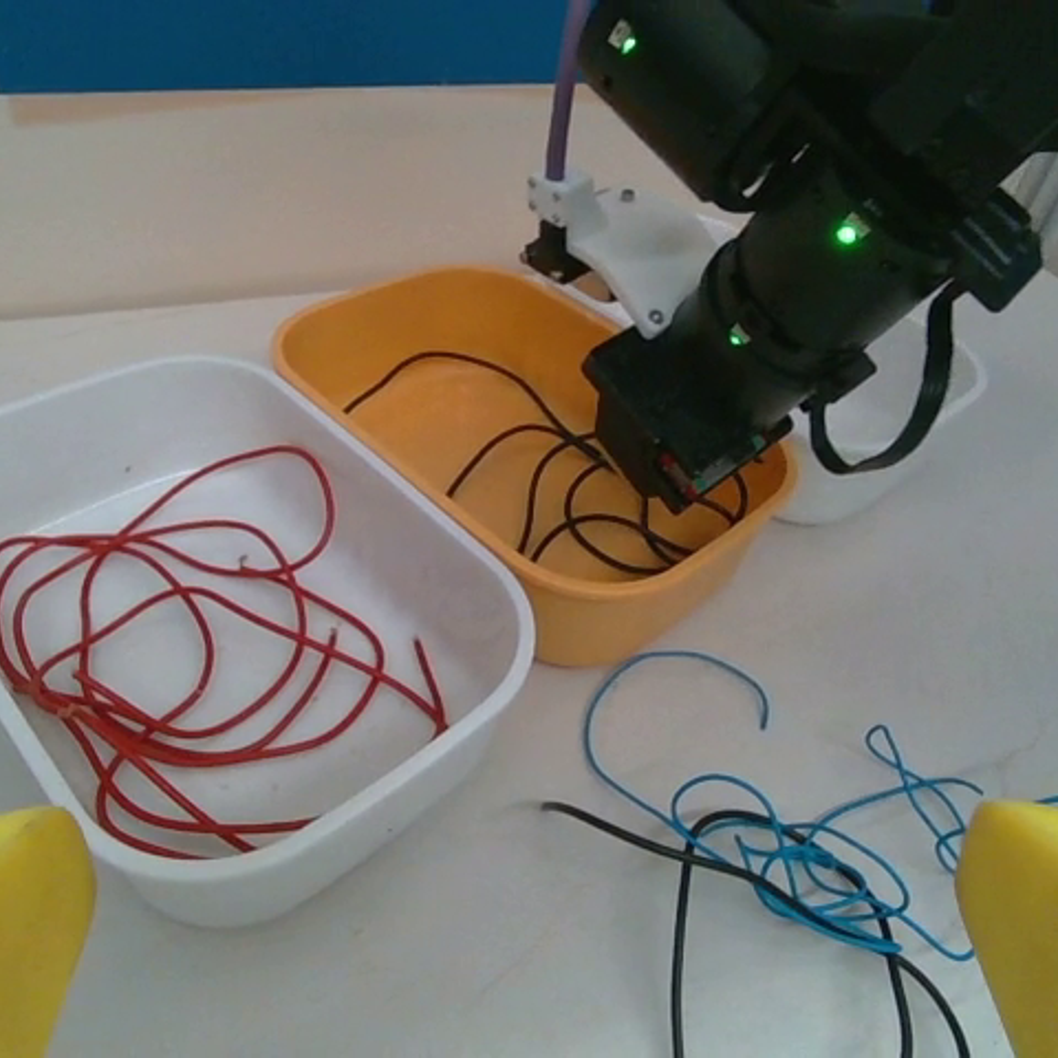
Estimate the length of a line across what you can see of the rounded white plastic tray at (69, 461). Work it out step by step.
Real size ≈ 16.7 cm
Edge pixels: (18, 749), (385, 464)
Size in pixels = √((385 - 18)² + (749 - 464)²) = 465 px
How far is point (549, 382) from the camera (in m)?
0.500
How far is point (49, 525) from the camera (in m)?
0.391
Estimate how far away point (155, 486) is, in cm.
41.8
